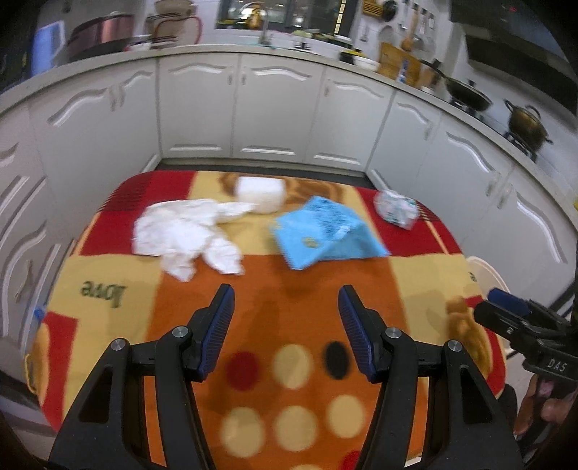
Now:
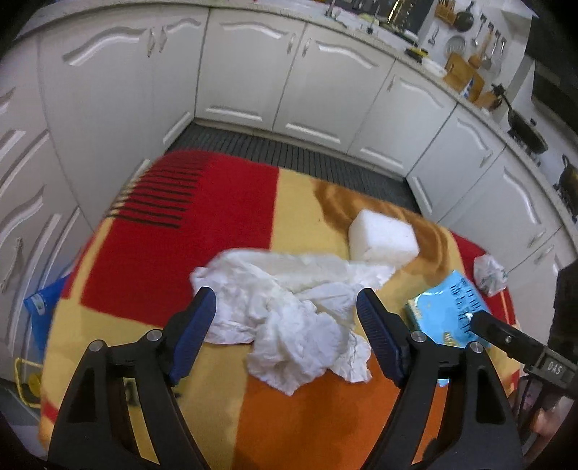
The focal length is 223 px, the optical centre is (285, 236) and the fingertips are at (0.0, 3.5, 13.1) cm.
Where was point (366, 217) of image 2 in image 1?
[240, 180]
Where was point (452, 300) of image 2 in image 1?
[311, 214]
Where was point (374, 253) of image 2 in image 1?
[243, 198]
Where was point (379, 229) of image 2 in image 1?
[248, 183]
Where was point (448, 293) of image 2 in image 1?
[306, 210]
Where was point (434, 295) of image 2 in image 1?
[294, 214]
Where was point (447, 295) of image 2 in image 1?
[304, 212]
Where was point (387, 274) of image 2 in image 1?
[251, 207]
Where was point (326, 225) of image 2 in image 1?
[222, 194]
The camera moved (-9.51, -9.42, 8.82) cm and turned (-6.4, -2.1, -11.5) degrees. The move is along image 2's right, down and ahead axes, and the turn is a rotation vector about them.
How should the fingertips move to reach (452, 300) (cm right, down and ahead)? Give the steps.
In image 1: (311, 214)
Lens distortion: too large to triangulate
Estimated depth ≈ 13.9 cm
Right of the camera ≈ 13.6 cm
Down from the camera ≈ 5.2 cm
Offset = (right, down, depth) - fingertips = (13.6, 5.2, 13.9) - (0.0, 3.5, 13.1) = (13.6, 1.7, 0.8) cm
Between the fingers? no
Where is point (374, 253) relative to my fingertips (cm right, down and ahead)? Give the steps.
In image 1: (243, 198)
Lens distortion: small
With the camera's turn undone = (243, 198) rotated by (6.4, 2.1, 11.5) degrees = (261, 165)
Shift in x = 261 - 374 = -113 px
Pixels from centre = 261 - 285 = -24 px
Depth = (focal length · move right - pixels from centre · move ahead) / shift = (223 · (-9.51) - (-24) · 8.82) / (-113) = (-2120.73 - (-211.68)) / (-113) = -1909.05 / (-113) = 16.9 cm
Right of the camera ≈ 7.1 cm
Down from the camera ≈ 1.4 cm
Offset = (right, down, depth) - fingertips = (7.1, 1.4, 16.9) - (0.0, 3.5, 13.1) = (7.1, -2.1, 3.8) cm
Between the fingers? no
